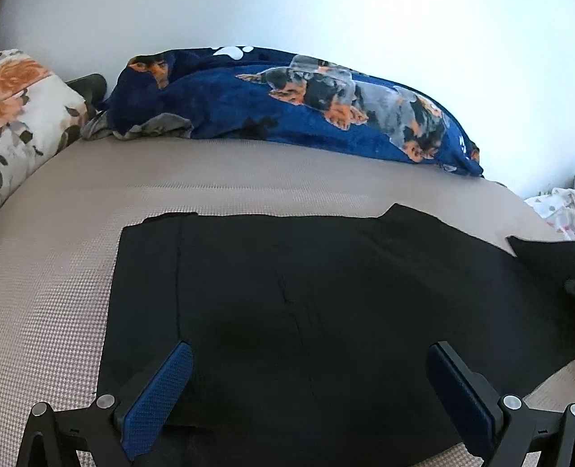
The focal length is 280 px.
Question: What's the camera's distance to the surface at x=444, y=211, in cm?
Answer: It's 38.4 cm away.

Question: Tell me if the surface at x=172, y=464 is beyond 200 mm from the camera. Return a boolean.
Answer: False

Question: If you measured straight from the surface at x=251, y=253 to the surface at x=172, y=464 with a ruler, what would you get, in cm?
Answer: Approximately 14.5 cm.

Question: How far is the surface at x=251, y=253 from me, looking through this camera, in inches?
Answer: It's 7.7 in away.

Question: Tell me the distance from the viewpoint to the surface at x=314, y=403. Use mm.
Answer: Looks like 120 mm.

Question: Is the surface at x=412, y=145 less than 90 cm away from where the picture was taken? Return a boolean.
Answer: True

